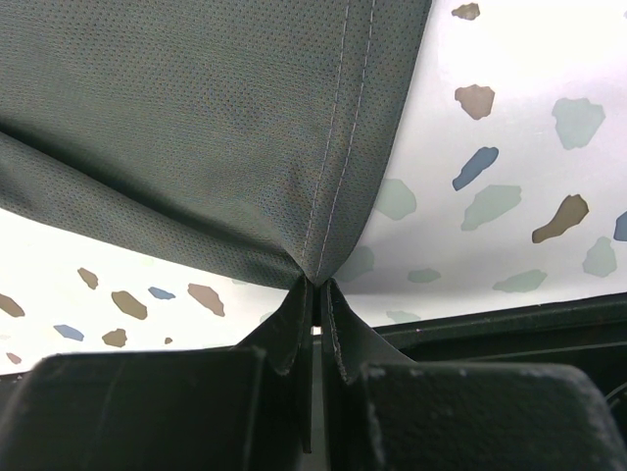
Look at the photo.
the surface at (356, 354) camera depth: 0.08m
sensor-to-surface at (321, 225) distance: 0.13m
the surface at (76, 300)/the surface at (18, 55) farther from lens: The surface at (76, 300)
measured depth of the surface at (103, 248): 0.16m
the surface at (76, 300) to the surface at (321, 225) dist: 0.13m
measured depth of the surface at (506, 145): 0.11m
